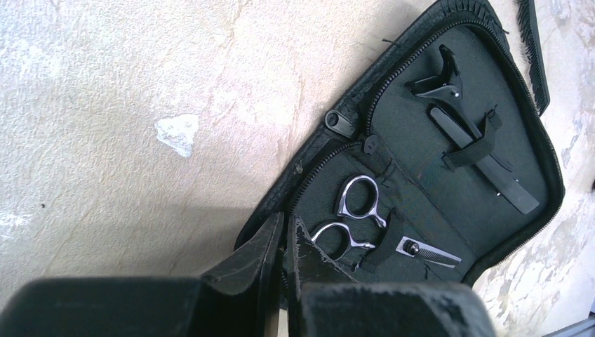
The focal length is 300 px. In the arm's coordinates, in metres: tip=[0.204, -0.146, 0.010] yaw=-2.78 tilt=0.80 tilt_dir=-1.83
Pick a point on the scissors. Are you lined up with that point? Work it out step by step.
Scissors: pixel (350, 243)
Going straight down, the gripper lands at: (279, 216)
Offset right in the image ≈ 0.042 m
Offset up in the image ≈ -0.024 m
Image right, in the arm's axes = (cos(yaw), sin(yaw)) = (cos(-2.78), sin(-2.78)) = (-0.935, -0.354)
Image up, in the arm's axes = (-sin(yaw), cos(yaw)) = (0.354, -0.935)
Move = offset right × image right + offset up × image up = 0.042 × (-0.935, -0.354) + (-0.024) × (0.354, -0.935) = (-0.048, 0.008) m
Target = tip + move = (0.204, -0.146) + (-0.048, 0.008) = (0.156, -0.138) m
Length of the move = √((-0.048)² + 0.008²) = 0.049 m
Lined up (within 0.02 m)? 0.049 ≥ 0.02, so no
